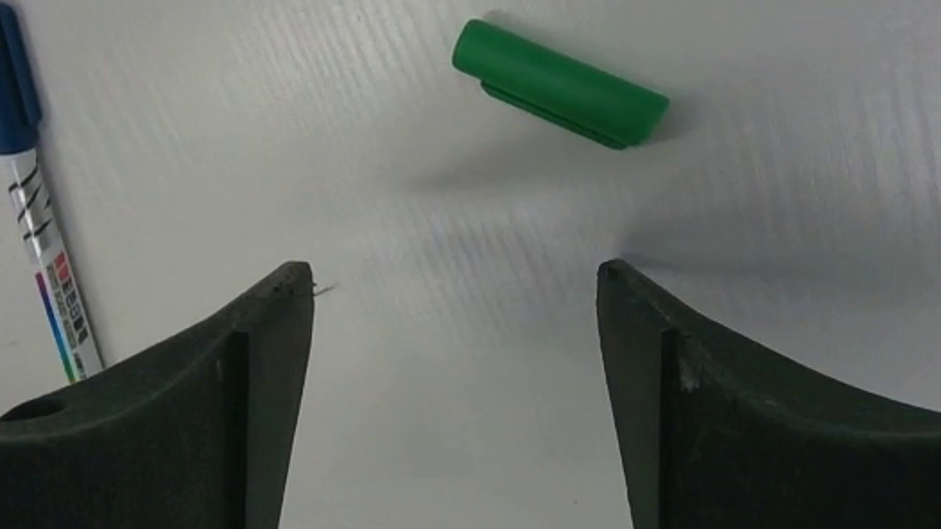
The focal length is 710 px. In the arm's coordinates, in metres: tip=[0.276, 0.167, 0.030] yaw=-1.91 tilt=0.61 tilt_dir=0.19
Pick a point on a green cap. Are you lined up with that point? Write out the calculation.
Green cap: pixel (565, 92)
Going straight down, the gripper lands at: (478, 245)
Error right in the picture: about 0.020 m
Error up in the picture: about 0.039 m
Picture right, in the arm's axes = (cos(yaw), sin(yaw)) = (cos(-1.91), sin(-1.91)) = (-0.333, -0.943)
Picture up, in the arm's axes = (-sin(yaw), cos(yaw)) = (0.943, -0.333)
Move = error right * picture right + error up * picture up = 0.020 * (-0.333, -0.943) + 0.039 * (0.943, -0.333) = (0.030, -0.032) m
Goal = tip + move = (0.276, 0.167) + (0.030, -0.032) = (0.306, 0.135) m
Length of the move = sqrt(0.030^2 + (-0.032)^2) = 0.044 m
Lined up (within 0.02 m)? 0.044 >= 0.02, so no
